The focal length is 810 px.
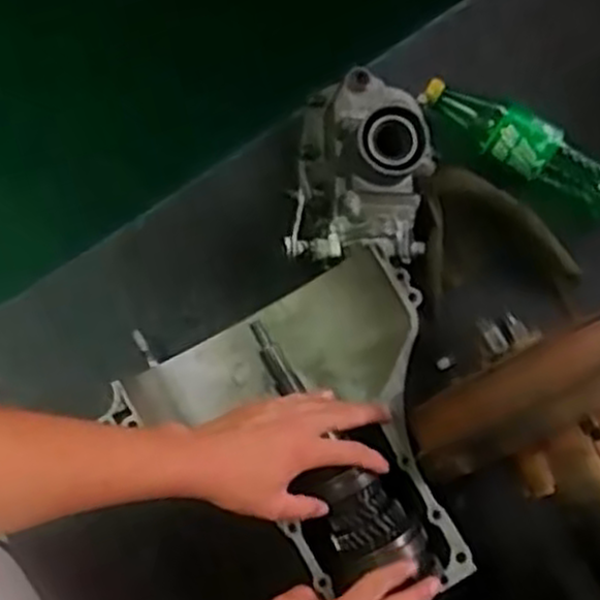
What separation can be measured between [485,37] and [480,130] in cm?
14.1

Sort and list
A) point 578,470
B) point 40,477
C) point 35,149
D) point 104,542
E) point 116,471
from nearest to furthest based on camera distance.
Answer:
point 40,477 → point 116,471 → point 578,470 → point 104,542 → point 35,149

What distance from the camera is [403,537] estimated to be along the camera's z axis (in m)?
0.66

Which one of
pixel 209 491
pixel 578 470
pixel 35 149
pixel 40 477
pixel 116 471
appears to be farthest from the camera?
pixel 35 149

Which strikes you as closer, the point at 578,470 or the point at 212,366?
the point at 578,470

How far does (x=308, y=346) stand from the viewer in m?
0.83

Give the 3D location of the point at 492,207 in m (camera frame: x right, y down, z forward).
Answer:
(0.188, -0.090, 0.830)

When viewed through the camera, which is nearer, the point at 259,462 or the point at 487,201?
the point at 259,462

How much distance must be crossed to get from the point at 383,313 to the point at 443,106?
25.6 centimetres

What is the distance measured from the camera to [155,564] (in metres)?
0.77

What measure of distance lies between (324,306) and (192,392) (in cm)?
15.9

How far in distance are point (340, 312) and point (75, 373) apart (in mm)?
271

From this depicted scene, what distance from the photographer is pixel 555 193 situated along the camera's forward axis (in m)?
0.90

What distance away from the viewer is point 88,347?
810 mm

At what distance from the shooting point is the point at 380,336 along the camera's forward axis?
0.78 metres

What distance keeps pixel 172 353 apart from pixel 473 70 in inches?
18.66

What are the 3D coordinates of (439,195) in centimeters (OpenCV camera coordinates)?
(13.6, -10.2, 82.6)

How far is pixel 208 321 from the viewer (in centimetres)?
82.7

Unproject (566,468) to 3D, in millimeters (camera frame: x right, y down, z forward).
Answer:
(218, 139, 678)

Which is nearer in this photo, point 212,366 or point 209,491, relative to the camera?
point 209,491

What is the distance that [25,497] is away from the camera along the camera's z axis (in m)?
0.46

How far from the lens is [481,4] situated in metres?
0.96

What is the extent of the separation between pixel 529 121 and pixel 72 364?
1.718 feet
